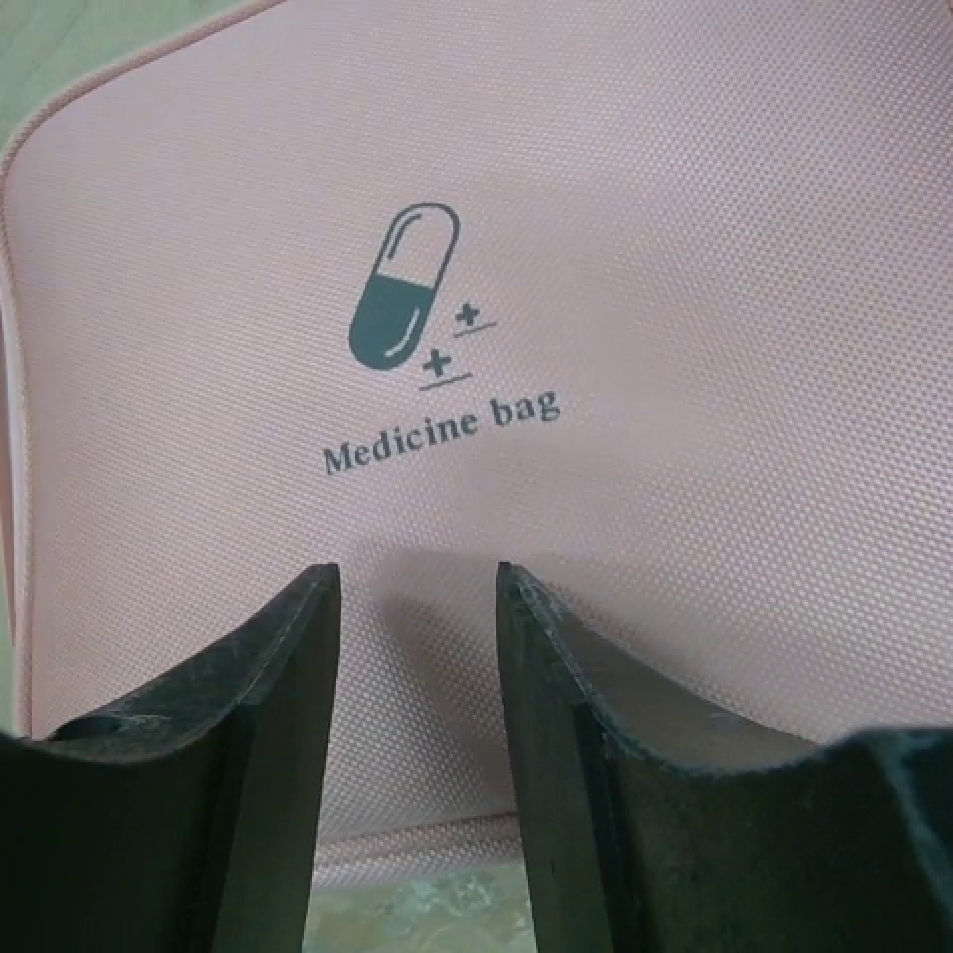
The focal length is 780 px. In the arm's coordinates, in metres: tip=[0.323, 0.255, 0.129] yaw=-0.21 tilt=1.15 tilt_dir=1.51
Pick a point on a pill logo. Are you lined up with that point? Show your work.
Pill logo: at (419, 239)
Where the gripper would land, going straight down: (429, 588)
Error right in the picture ~ -0.001 m
Error up in the picture ~ 0.076 m
Picture right, in the arm's axes = (cos(yaw), sin(yaw)) = (cos(-0.21), sin(-0.21)) = (0.978, -0.208)
Picture up, in the arm's axes = (-sin(yaw), cos(yaw)) = (0.208, 0.978)
Move = error right * picture right + error up * picture up = -0.001 * (0.978, -0.208) + 0.076 * (0.208, 0.978) = (0.015, 0.075) m
Target = tip + move = (0.323, 0.255) + (0.015, 0.075) = (0.338, 0.330) m
Distance to move = sqrt(0.015**2 + 0.075**2) = 0.076 m
Lined up (within 0.02 m)? 0.076 >= 0.02, so no
